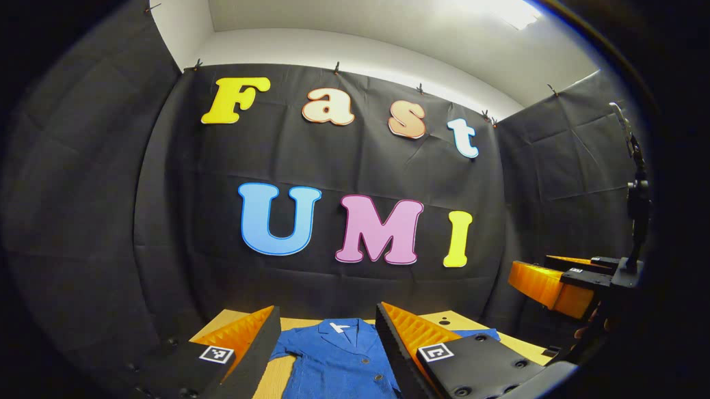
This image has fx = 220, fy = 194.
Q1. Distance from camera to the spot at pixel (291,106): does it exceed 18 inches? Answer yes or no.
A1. Yes.

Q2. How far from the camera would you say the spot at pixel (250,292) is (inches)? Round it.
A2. 31

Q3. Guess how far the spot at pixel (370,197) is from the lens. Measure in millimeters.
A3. 929

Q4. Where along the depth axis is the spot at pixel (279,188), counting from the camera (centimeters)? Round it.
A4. 84

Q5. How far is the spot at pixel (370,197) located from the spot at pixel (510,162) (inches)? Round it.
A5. 38

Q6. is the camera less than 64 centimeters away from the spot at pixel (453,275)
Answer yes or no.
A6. No.

